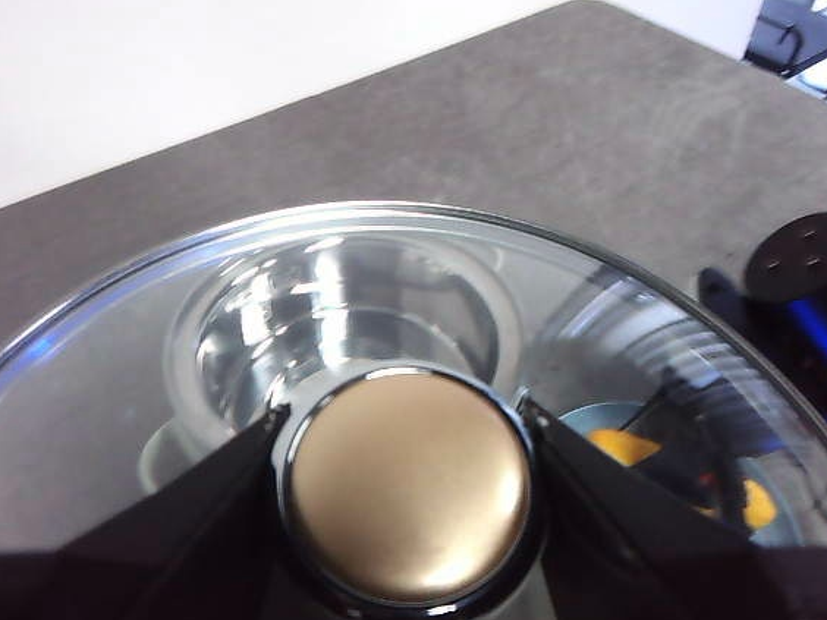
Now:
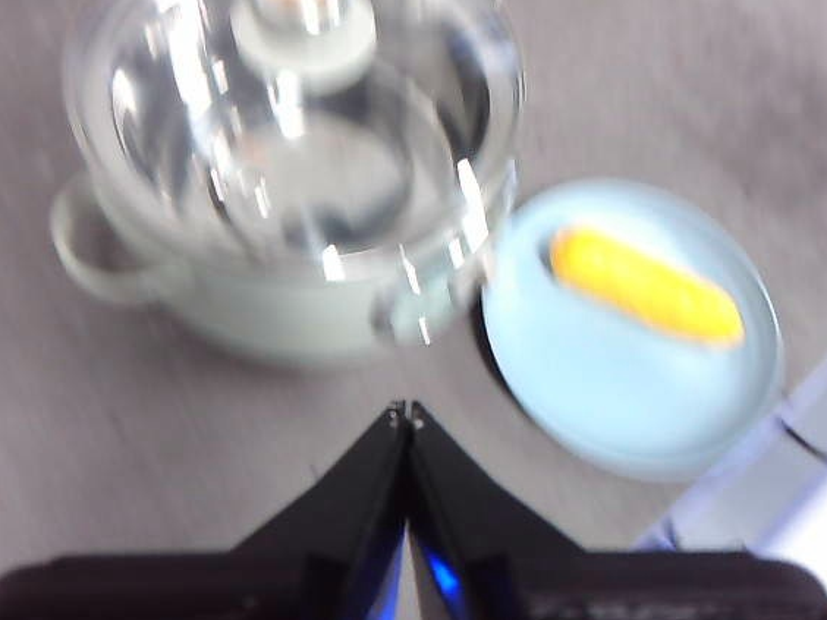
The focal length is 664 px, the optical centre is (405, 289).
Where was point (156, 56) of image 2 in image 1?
[230, 316]
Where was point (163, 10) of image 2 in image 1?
[238, 282]
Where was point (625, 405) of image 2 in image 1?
hidden
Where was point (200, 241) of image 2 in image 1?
hidden
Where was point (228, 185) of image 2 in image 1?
hidden
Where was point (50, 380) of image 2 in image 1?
hidden
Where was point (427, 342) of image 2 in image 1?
hidden
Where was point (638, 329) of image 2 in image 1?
hidden
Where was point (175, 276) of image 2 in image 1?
hidden
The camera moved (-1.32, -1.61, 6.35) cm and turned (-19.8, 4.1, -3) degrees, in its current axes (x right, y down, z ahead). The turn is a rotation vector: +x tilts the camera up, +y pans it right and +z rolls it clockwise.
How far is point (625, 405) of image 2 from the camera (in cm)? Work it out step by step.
In image 1: hidden, so can't triangulate
Depth ≈ 43.3 cm
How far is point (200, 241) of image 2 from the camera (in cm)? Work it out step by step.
In image 1: hidden, so can't triangulate
Depth ≈ 31.1 cm
